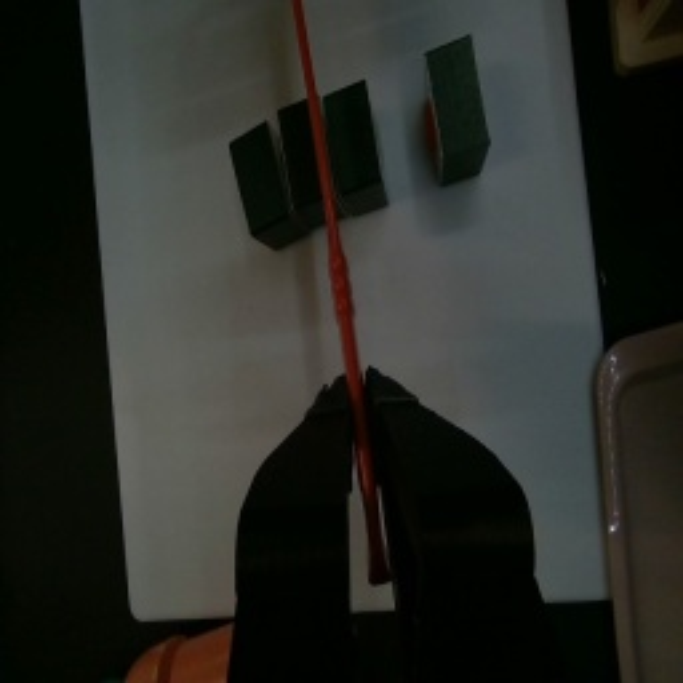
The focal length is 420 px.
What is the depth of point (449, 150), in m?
0.173
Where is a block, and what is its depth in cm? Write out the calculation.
Location: (457, 118)
Edge pixels: (428, 115), (480, 105)
Size in pixels = sqrt((480 - 428)^2 + (115 - 105)^2) = 53 px
Physical size ≈ 2.1 cm
Depth = focal length * physical size / size in pixels = 420 * 2.1 / 53 = 16.6 cm
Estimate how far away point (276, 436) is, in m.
0.218
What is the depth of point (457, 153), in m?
0.173
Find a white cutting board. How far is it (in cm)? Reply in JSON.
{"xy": [478, 297], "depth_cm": 20.0}
